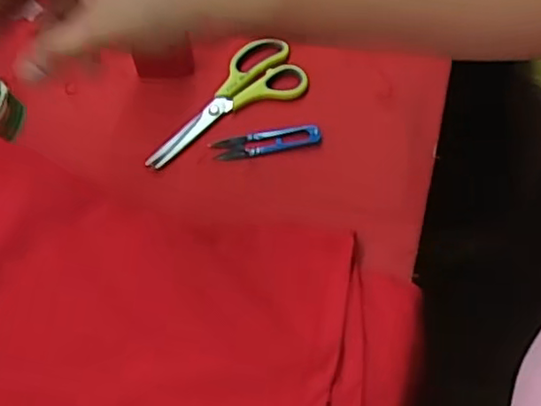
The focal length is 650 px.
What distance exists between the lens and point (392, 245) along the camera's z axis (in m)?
0.570

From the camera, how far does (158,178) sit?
59.8cm

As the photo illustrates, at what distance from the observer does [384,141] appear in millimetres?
622

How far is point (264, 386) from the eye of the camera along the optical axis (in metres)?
0.479

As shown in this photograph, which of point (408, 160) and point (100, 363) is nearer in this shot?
point (100, 363)

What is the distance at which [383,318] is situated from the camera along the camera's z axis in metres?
0.525

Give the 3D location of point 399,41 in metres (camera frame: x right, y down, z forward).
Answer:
(0.077, -0.096, 0.380)

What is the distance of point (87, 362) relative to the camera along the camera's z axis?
46.8cm

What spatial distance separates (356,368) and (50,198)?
28.9 cm

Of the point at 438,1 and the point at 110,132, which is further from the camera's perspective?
the point at 110,132

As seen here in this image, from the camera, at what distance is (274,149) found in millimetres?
609

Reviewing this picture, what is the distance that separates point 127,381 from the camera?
1.528ft

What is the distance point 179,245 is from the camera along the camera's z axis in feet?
1.808

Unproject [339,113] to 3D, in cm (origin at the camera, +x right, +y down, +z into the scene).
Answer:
(6.8, -8.8, 63.0)

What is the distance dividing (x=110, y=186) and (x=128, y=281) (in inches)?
4.39

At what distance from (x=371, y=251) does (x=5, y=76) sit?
1.200ft

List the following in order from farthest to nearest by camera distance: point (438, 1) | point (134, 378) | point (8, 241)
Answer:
1. point (8, 241)
2. point (134, 378)
3. point (438, 1)

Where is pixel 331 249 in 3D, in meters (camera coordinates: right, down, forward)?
(0.053, 0.041, 0.562)

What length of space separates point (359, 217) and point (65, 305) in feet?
0.845

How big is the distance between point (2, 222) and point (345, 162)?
0.987ft

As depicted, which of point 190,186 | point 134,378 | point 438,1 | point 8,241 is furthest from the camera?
point 190,186

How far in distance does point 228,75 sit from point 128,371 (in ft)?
1.003

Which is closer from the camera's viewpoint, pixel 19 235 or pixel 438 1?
pixel 438 1
